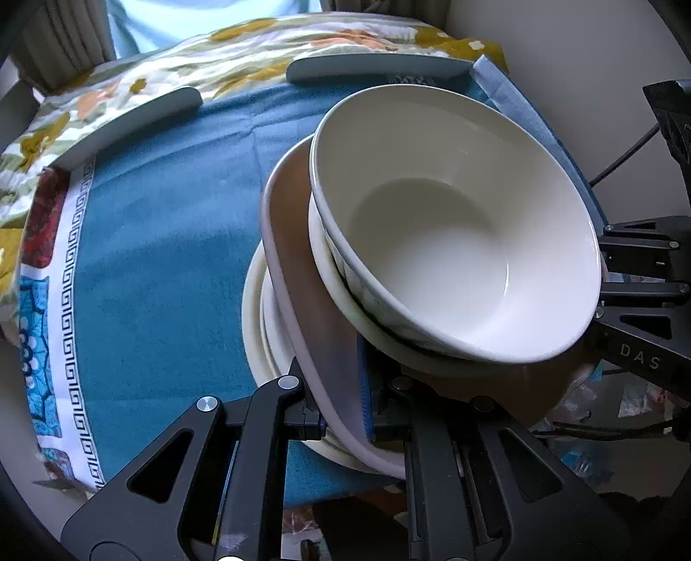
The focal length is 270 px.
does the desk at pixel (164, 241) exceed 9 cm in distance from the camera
Yes.
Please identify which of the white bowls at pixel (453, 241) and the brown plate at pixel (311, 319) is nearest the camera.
The brown plate.
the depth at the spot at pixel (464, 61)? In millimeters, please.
Roughly 265 mm.
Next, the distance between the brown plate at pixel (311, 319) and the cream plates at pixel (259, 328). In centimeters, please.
Roughly 6.0 cm.
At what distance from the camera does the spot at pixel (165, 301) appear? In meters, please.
Roughly 0.166 m.
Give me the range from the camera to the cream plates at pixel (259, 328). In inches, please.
Roughly 5.2 in.
